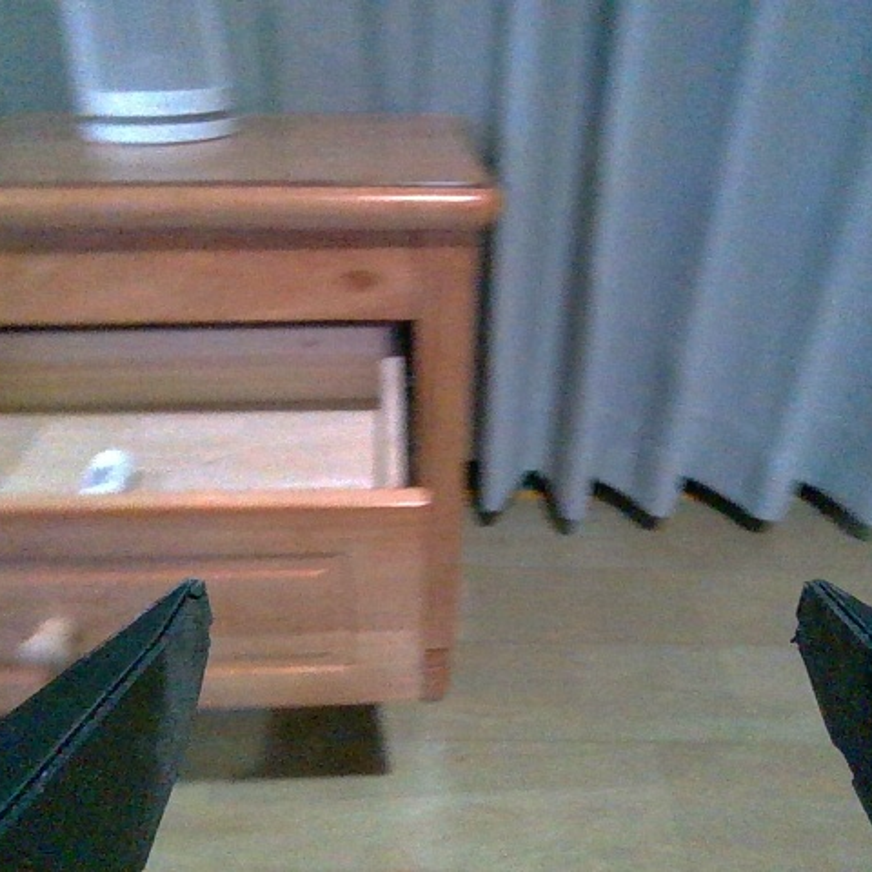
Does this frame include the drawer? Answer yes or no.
Yes

